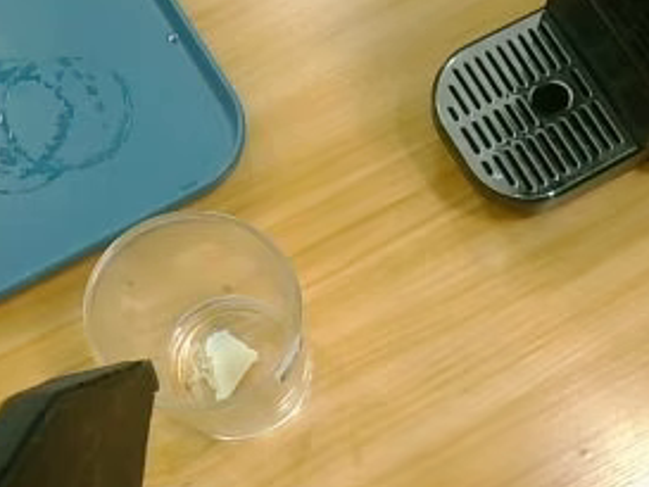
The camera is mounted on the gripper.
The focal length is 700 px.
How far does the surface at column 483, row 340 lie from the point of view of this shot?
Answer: 12.7 in or so.
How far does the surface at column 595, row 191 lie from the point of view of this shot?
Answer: 13.8 in or so.
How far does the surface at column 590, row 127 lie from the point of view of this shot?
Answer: 13.2 in or so.
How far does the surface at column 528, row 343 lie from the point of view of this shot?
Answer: 12.6 in or so.
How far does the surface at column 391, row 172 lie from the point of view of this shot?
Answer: 14.1 in or so.
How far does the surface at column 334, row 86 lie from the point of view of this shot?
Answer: 14.9 in or so.
